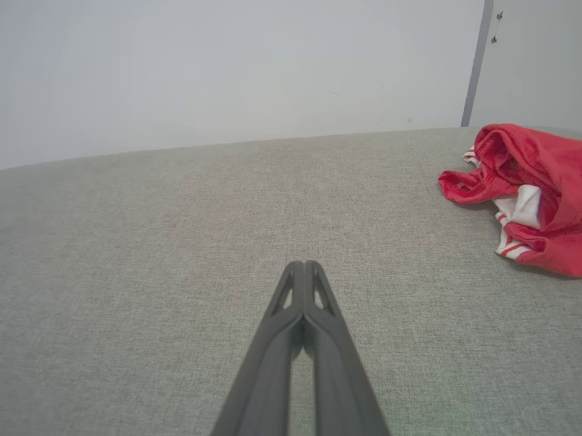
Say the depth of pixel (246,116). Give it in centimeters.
65.1 centimeters

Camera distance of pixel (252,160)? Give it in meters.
0.382 meters

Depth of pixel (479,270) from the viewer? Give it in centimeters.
19.7 centimeters

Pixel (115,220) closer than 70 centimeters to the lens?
Yes

